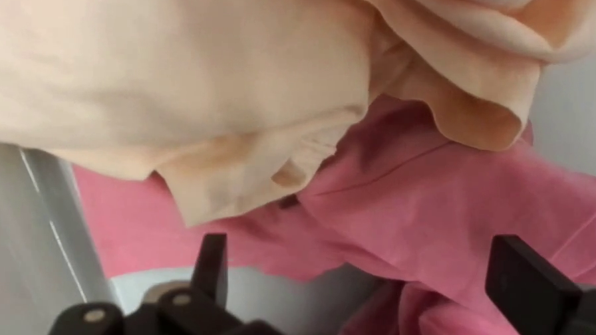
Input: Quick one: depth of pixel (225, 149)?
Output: 165 mm.
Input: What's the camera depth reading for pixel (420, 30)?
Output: 146 mm.
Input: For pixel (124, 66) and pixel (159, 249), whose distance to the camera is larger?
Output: Pixel (159, 249).
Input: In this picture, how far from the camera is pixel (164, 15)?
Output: 133 mm.
